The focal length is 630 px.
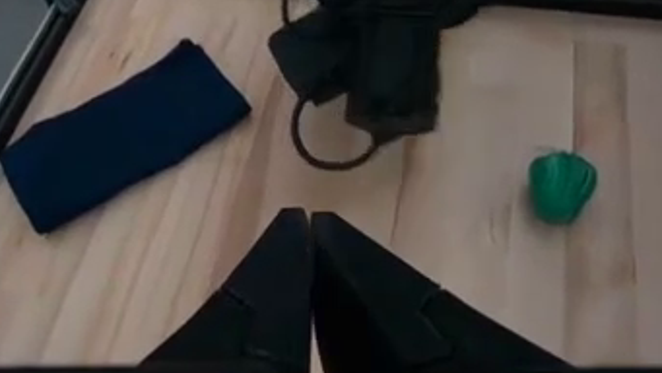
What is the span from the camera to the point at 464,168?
57.1 cm

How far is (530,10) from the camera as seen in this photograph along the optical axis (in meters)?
0.661

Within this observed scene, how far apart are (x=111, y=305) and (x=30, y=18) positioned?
171.4 centimetres

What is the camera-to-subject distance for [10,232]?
0.551 meters

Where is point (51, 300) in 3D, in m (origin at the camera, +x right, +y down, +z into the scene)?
(-0.239, 0.098, 0.520)

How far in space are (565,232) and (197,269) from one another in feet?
0.998

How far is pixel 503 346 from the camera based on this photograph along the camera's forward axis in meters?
0.066

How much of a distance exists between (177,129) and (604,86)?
15.78 inches

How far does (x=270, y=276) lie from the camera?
0.080 metres

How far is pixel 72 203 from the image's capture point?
546mm

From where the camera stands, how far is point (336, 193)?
563 mm

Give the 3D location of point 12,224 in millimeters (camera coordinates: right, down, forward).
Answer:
(-296, 36, 555)

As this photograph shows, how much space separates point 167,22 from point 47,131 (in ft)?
0.603

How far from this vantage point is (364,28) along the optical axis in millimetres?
408

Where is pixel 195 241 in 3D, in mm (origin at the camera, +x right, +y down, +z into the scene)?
(-119, 48, 543)

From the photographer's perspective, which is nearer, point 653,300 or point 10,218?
point 653,300

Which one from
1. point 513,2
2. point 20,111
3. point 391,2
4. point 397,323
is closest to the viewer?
point 397,323

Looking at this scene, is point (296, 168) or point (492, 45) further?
point (492, 45)

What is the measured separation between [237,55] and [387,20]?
0.278m

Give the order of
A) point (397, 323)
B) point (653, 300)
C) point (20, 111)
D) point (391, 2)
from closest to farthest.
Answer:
point (397, 323)
point (391, 2)
point (653, 300)
point (20, 111)

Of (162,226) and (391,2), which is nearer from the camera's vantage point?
(391,2)

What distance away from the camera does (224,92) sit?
0.600m

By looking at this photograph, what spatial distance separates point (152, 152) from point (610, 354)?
0.407 meters
